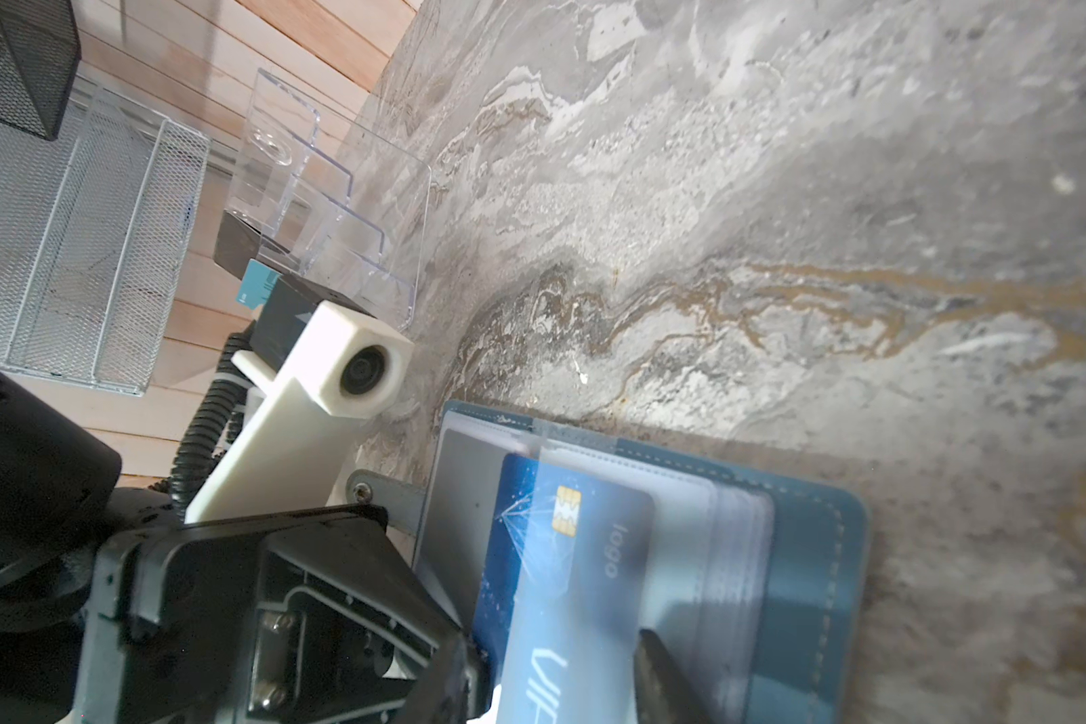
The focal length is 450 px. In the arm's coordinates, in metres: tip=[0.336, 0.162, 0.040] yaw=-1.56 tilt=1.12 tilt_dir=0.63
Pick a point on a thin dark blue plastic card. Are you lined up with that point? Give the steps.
Thin dark blue plastic card: pixel (567, 563)
Where the gripper would land if lowered vertically: (601, 647)
Offset right in the image ≈ -0.010 m
Offset up in the image ≈ 0.018 m
Image right, in the arm's axes = (cos(yaw), sin(yaw)) = (cos(-1.56), sin(-1.56)) = (0.011, -1.000)
Image up, in the arm's axes = (-sin(yaw), cos(yaw)) = (1.000, 0.011)
Move = offset right · image right + offset up · image up = -0.010 · (0.011, -1.000) + 0.018 · (1.000, 0.011) = (0.018, 0.010) m
Target = tip + move = (0.336, 0.162) + (0.018, 0.010) = (0.354, 0.172) m
Length of the move = √(0.018² + 0.010²) = 0.021 m
Lined up (within 0.02 m)? 0.021 ≥ 0.02, so no
